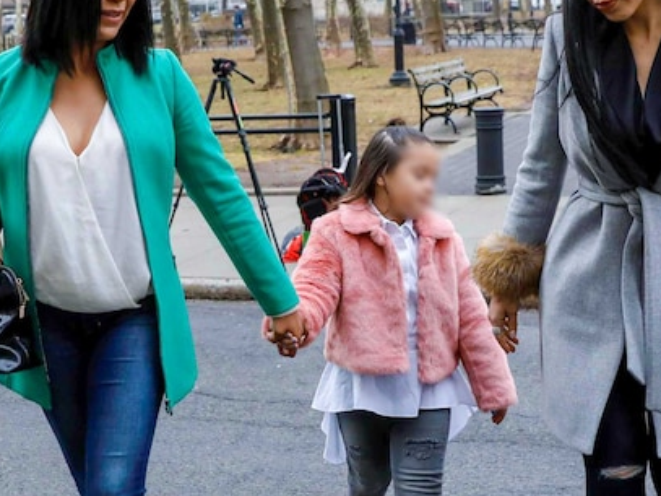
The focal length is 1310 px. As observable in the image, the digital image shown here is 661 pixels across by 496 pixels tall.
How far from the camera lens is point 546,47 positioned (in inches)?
128

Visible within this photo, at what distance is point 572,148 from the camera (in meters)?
3.21

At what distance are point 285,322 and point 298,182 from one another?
10.4 m

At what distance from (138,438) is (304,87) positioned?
13.7 m

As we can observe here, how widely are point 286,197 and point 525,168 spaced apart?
9540mm

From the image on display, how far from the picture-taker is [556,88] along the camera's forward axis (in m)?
3.26

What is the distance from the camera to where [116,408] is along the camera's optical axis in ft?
10.6

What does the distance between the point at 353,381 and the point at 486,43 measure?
131ft

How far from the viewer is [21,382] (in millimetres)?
3403

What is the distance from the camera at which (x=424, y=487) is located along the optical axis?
12.0 feet

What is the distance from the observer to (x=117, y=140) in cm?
322

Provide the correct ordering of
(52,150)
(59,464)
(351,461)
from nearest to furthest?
(52,150) → (351,461) → (59,464)

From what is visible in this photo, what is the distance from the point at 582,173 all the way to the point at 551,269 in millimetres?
251

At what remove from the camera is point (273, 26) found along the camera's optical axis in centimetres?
2448

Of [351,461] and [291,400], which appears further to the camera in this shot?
[291,400]

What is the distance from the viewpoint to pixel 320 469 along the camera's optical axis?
18.0 ft

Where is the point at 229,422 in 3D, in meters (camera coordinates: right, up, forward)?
(-0.48, -0.83, 6.27)

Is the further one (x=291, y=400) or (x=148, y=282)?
(x=291, y=400)

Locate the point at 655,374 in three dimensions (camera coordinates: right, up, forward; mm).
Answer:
(765, -298, 3071)

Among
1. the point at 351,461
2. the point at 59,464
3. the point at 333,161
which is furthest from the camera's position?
the point at 333,161

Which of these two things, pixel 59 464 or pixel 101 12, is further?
pixel 59 464

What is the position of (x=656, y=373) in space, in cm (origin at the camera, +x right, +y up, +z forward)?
(77, -29, 307)

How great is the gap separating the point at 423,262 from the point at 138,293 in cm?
86
